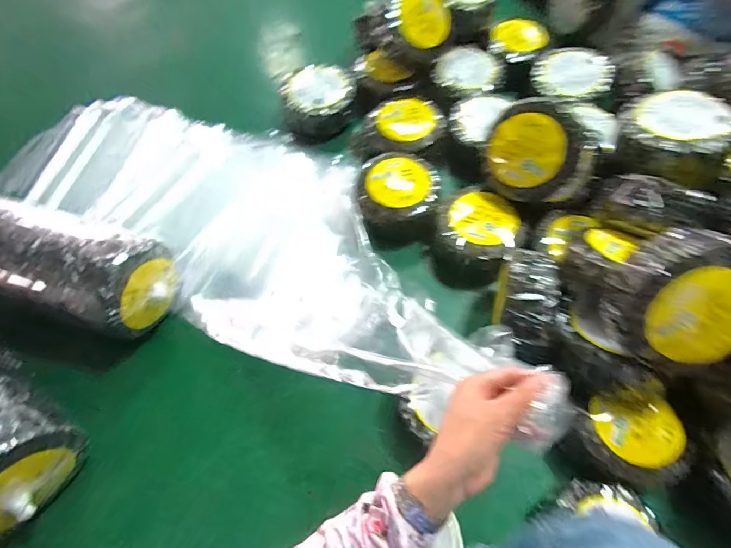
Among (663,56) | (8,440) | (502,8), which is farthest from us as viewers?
(502,8)

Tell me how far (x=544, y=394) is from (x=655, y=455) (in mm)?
468

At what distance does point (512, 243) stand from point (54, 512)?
3.315 feet

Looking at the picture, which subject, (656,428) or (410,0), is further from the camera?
(410,0)

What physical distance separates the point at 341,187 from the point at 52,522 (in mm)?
877

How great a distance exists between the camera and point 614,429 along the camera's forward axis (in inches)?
26.49

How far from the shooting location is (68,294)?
77.6 centimetres

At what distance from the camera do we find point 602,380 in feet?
2.19

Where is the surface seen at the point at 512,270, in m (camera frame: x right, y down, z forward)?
(0.261, -0.006, 0.716)

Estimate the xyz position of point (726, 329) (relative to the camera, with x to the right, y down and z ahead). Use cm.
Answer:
(50.4, 7.8, 55.3)

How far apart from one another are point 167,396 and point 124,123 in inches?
33.32

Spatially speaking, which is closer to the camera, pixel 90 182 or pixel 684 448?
pixel 684 448

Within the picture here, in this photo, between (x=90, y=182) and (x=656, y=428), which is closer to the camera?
(x=656, y=428)

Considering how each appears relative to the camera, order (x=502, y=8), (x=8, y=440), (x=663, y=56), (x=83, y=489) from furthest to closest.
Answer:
(x=502, y=8)
(x=663, y=56)
(x=83, y=489)
(x=8, y=440)

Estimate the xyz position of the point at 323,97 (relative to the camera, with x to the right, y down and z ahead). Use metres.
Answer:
(-0.108, -0.470, 1.100)

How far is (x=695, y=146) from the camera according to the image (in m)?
0.67

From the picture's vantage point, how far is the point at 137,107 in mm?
1243

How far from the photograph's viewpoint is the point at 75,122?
1230 mm

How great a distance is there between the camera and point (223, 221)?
1035 millimetres

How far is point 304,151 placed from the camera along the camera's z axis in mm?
1130

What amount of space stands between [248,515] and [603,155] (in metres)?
1.00

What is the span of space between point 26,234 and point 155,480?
1.693 feet

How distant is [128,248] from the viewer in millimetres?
782
